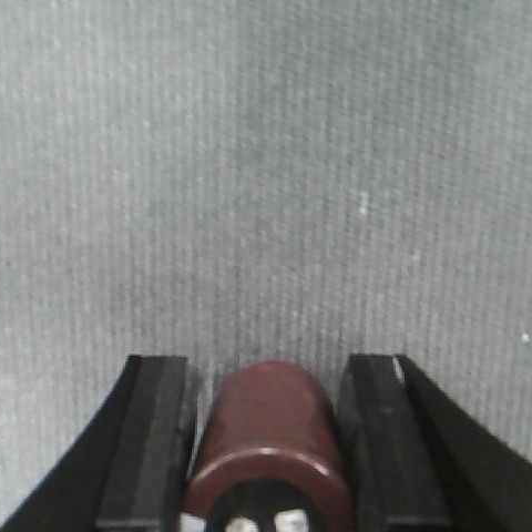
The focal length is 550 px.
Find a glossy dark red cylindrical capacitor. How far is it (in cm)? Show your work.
Pixel: (270, 423)
Endpoints: (204, 434), (338, 450)
Span in pixels = sqrt((338 - 204)^2 + (450 - 434)^2) = 135 px
Physical span ≈ 2.4 cm
Depth = focal length * physical span / span in pixels = 550 * 2.4 / 135 = 9.8 cm
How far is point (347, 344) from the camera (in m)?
0.127
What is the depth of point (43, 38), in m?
0.119
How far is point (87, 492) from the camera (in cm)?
7.6
